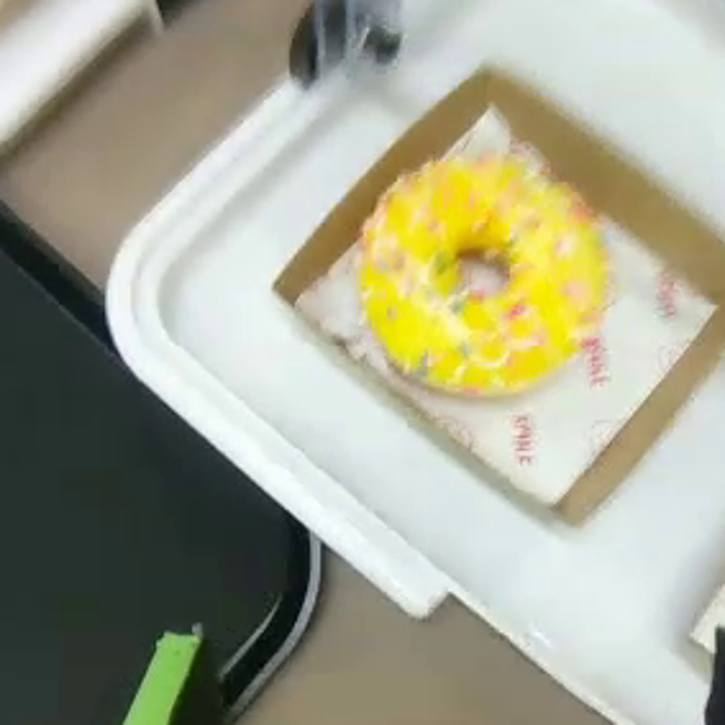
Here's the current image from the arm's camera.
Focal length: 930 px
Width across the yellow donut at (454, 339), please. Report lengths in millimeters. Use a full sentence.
From the image, the width of the yellow donut at (454, 339) is estimated at 92 millimeters.
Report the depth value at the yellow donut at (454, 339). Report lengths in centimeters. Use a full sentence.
The yellow donut at (454, 339) sits 32.9 centimeters from the camera.
